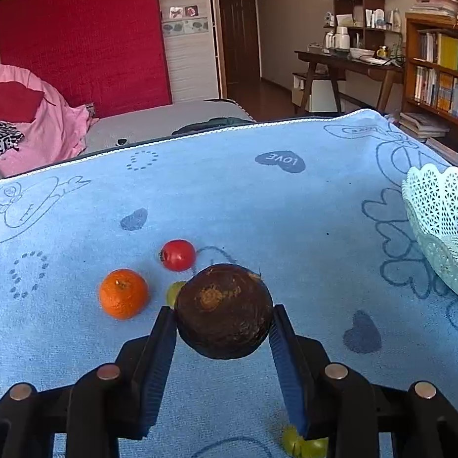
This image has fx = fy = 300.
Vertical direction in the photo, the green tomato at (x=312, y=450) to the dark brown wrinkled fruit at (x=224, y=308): up.
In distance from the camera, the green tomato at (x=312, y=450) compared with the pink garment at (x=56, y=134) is closer.
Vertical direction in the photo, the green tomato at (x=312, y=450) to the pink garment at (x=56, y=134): up.
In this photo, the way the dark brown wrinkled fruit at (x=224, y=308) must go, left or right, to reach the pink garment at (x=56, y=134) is left.
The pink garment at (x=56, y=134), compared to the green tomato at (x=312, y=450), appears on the left side in the image.
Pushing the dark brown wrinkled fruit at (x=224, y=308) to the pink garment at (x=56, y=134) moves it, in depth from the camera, farther
